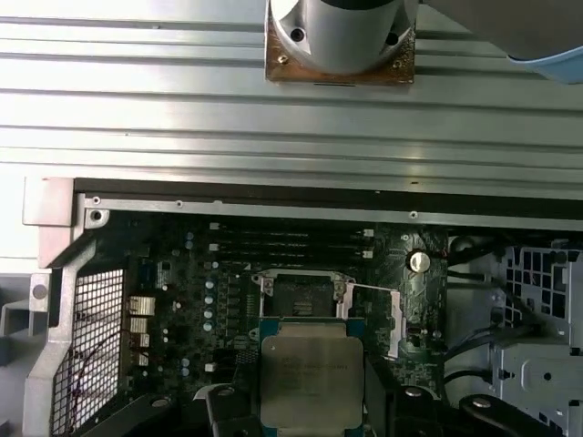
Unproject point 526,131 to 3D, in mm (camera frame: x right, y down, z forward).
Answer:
(257, -98, 388)

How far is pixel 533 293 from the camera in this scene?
322mm

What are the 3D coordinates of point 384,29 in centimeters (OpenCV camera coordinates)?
(8.6, -17.4, 32.3)

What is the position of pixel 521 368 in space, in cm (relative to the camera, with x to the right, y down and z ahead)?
(17.8, 11.2, 27.5)

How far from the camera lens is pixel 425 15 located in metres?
0.392

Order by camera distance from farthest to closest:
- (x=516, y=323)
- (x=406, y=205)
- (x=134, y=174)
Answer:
1. (x=134, y=174)
2. (x=516, y=323)
3. (x=406, y=205)

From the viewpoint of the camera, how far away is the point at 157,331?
350 mm

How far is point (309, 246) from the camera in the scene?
358mm

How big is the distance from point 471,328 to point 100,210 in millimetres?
357

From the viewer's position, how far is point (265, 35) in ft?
1.259

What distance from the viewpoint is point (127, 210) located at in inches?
8.51

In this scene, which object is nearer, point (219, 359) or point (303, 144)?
point (219, 359)

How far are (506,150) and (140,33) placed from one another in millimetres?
418

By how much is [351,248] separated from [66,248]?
24.1 cm

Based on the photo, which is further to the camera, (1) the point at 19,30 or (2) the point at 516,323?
(1) the point at 19,30

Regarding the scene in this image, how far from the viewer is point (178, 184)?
212mm

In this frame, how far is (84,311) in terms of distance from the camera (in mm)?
259

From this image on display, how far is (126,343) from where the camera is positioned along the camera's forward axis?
13.02 inches

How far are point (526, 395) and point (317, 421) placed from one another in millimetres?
218

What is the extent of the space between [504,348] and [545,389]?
0.143 ft

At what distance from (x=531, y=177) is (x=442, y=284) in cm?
15.7

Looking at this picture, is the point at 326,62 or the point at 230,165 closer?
the point at 326,62

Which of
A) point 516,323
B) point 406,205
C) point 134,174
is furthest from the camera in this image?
point 134,174
